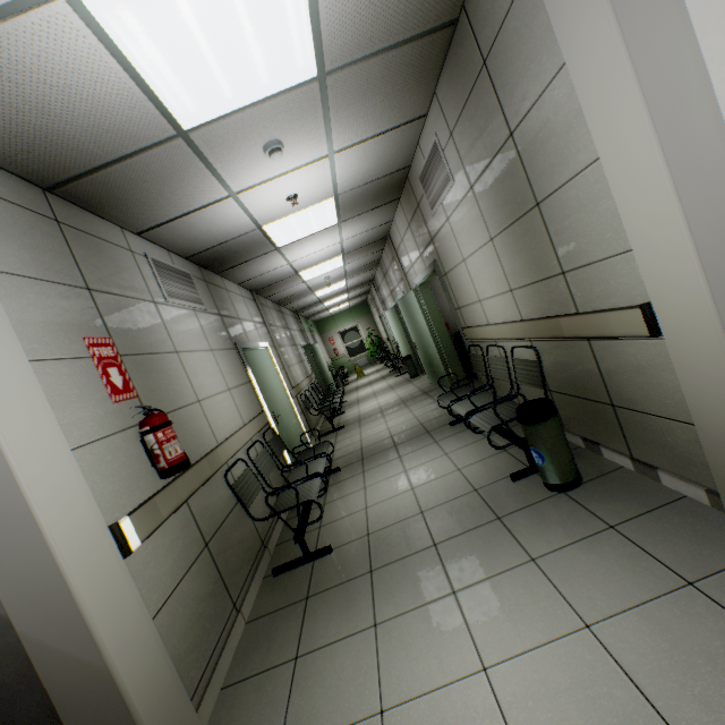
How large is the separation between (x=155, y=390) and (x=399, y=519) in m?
2.25

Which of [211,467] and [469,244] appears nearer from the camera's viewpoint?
[211,467]

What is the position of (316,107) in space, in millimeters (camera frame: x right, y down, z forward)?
(-340, -1895, 2689)

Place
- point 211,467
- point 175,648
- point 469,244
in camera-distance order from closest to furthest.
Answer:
1. point 175,648
2. point 211,467
3. point 469,244

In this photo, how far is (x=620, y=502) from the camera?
229cm

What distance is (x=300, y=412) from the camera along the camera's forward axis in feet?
23.8

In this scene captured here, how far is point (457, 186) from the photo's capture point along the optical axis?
136 inches

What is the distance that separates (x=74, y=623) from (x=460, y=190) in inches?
156

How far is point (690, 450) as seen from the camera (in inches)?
78.5

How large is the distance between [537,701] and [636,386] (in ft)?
5.65

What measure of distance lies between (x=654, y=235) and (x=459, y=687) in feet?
7.24

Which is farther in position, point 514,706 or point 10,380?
point 10,380

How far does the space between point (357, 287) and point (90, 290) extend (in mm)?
10666

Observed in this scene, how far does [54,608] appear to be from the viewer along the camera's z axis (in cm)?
154

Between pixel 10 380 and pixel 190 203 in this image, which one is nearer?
pixel 10 380

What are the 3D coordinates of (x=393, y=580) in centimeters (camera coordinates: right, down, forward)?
(21, 146, 243)

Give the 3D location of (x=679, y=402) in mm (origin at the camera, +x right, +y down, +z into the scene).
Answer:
(1692, 215, 1938)

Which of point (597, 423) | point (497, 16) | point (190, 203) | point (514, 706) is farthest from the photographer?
point (190, 203)

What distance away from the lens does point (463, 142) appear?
119 inches

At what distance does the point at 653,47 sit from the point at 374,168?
9.72ft

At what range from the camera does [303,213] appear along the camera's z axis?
4.52m

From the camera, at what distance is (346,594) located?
8.18 ft

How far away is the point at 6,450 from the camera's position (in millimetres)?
1495
